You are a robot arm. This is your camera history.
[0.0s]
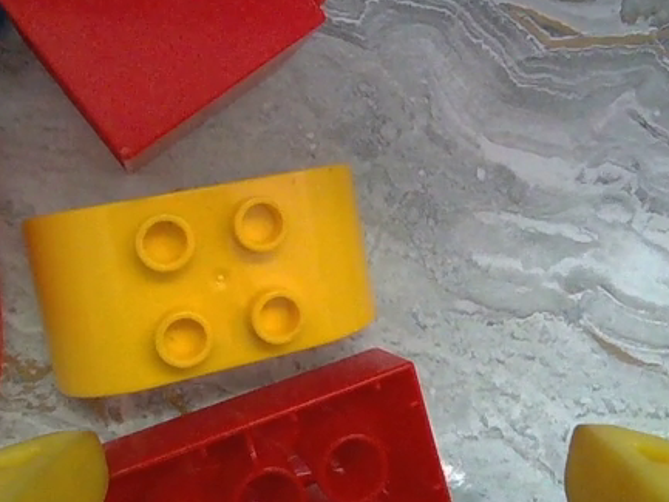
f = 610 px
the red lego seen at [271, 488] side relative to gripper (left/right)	left
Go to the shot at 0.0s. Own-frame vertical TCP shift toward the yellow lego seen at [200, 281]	up
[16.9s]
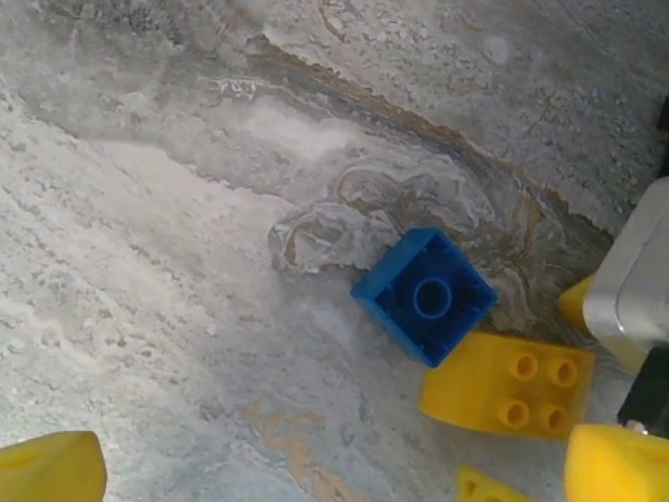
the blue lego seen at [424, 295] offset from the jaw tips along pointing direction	4 in
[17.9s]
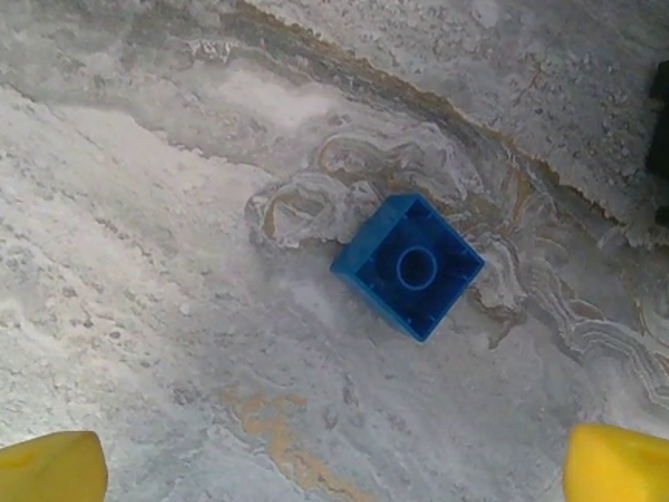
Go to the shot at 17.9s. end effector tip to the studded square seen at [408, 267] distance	4 in
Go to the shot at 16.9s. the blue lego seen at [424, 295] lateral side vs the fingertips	right
